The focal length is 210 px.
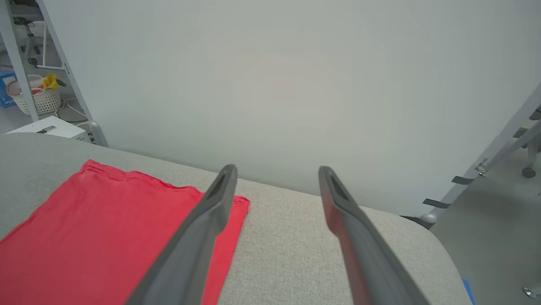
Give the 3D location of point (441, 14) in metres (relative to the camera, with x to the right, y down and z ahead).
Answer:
(0.286, -0.227, 0.329)

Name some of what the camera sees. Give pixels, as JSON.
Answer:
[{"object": "basket", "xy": [36, 99]}]

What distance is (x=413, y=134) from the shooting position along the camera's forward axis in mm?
460

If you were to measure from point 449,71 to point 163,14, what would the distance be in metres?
0.606

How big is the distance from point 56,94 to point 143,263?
1.617m

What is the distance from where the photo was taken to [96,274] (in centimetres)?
26.1

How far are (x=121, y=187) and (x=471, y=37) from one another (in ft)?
2.213

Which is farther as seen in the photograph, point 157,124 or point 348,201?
point 157,124

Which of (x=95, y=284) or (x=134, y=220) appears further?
(x=134, y=220)

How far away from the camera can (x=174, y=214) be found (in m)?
0.350

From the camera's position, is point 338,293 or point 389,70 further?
point 389,70

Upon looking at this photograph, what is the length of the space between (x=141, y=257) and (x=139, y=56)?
0.510 m

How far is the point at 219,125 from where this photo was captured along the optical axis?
603 millimetres

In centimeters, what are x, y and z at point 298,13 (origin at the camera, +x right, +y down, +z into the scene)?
(5.6, -26.1, 39.1)

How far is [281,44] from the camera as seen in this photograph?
0.432 meters

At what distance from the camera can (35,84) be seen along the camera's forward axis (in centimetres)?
123.9

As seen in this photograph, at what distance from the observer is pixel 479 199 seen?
1.040 m

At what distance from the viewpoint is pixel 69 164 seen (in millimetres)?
423
